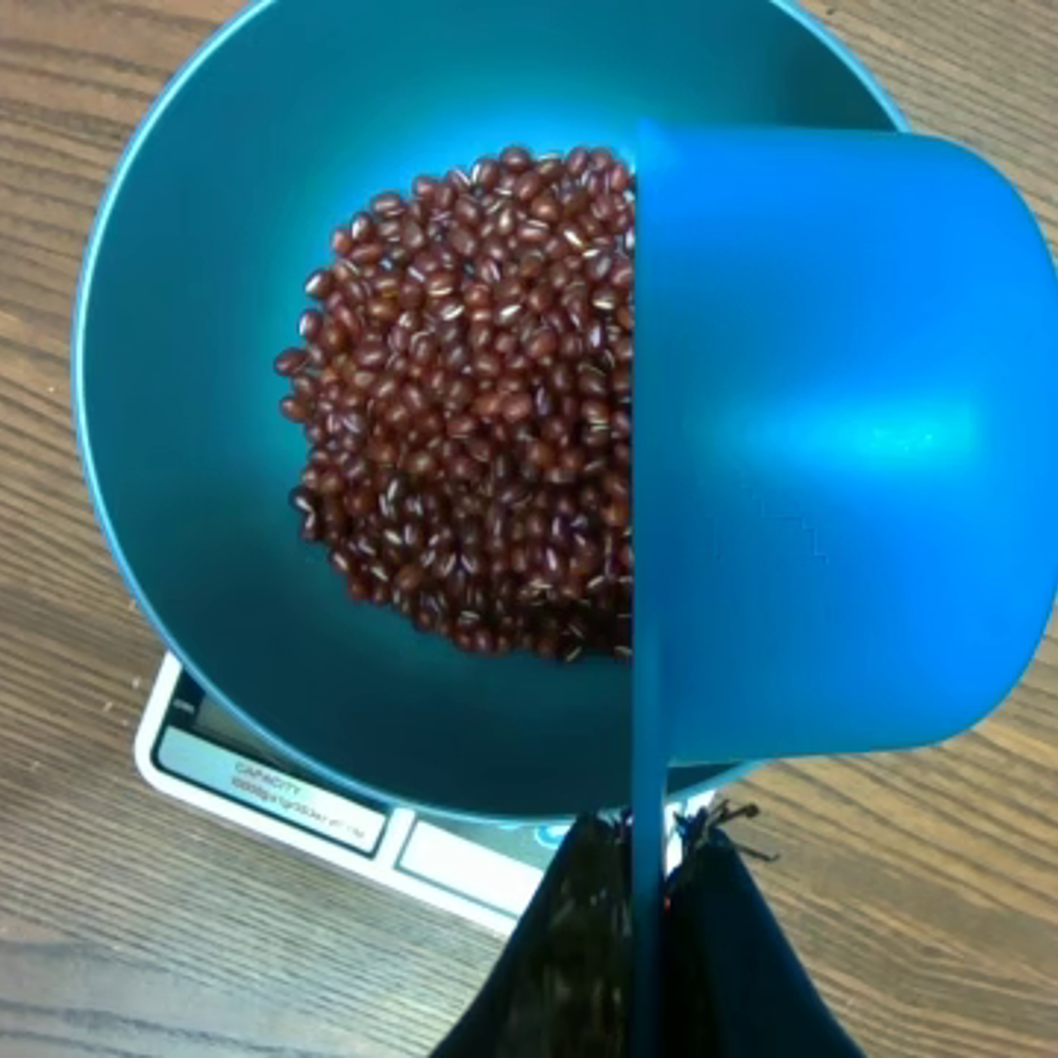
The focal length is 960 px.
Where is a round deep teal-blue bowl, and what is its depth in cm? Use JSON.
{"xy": [154, 351], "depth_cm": 18.7}
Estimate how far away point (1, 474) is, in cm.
26.9
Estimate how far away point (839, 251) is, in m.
0.10
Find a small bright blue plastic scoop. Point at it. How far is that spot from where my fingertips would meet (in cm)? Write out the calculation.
Where the fingertips would meet: at (671, 874), depth ≈ 9.5 cm
Small bright blue plastic scoop: at (844, 442), depth ≈ 9.2 cm
Forward = object depth - fingertip depth = 9.2 - 9.5 = -0.3 cm
Right of the fingertips ≈ 1.7 cm
Down from the fingertips ≈ -4.3 cm
Total distance = √(forward² + right² + down²) = √((-0.3)² + 1.7² + (-4.3)²) = 4.6 cm
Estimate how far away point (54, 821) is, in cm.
27.6
